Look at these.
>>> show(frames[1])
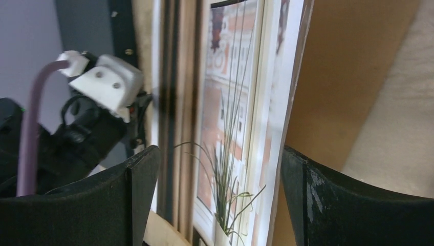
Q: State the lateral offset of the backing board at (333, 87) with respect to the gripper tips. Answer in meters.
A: right by 0.100
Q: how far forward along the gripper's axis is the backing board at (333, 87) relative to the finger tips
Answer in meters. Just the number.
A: 0.066
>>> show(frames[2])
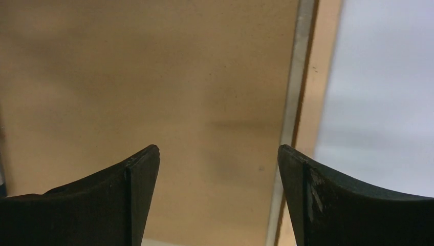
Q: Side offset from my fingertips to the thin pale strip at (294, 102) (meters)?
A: right by 0.064
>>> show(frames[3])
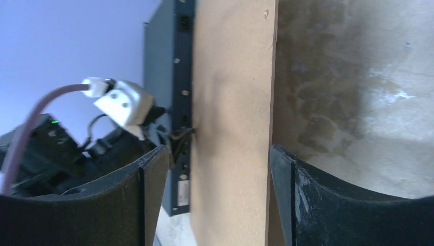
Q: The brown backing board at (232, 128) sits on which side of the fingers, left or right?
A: right
